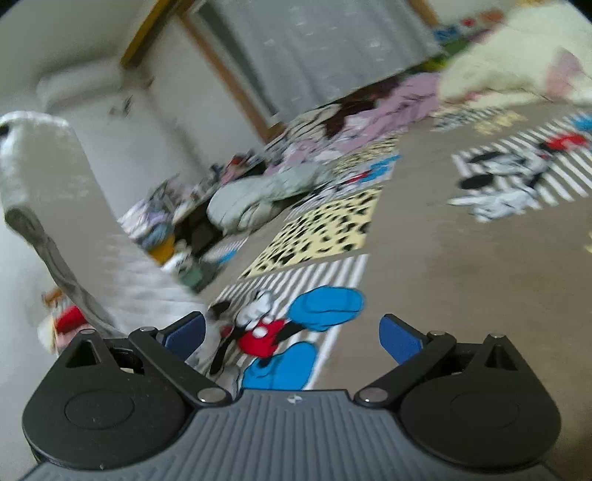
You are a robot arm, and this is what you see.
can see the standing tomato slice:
NO
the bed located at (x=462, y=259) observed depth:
240 millimetres
